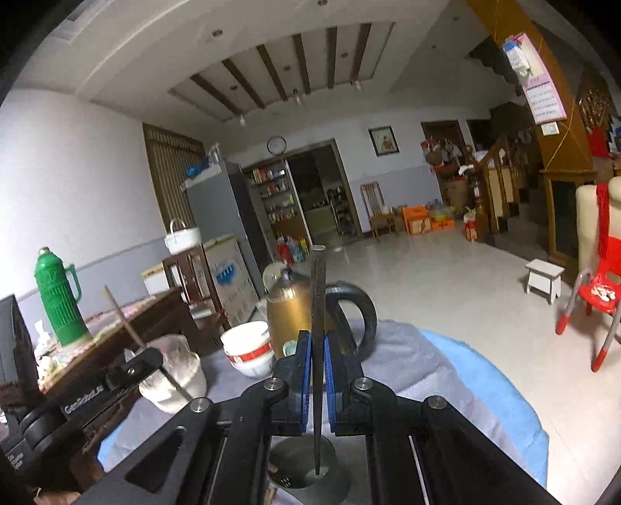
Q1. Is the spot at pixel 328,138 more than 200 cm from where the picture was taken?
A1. Yes

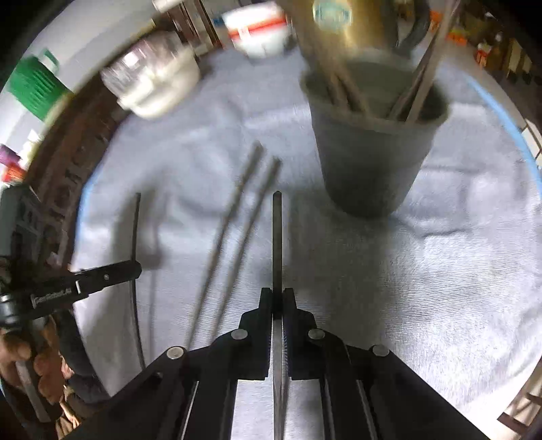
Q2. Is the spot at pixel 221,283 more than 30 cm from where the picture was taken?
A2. No

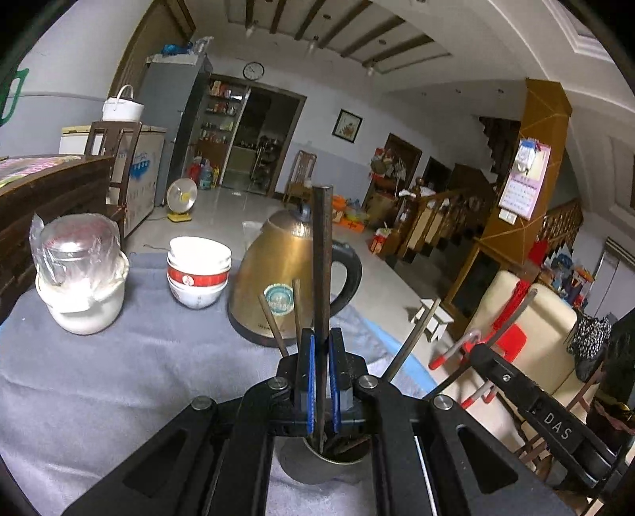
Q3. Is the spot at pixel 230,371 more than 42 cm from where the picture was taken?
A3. No

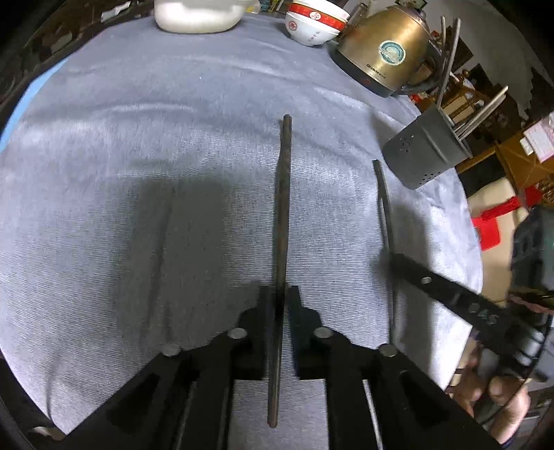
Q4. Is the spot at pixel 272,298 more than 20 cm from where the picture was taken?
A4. No

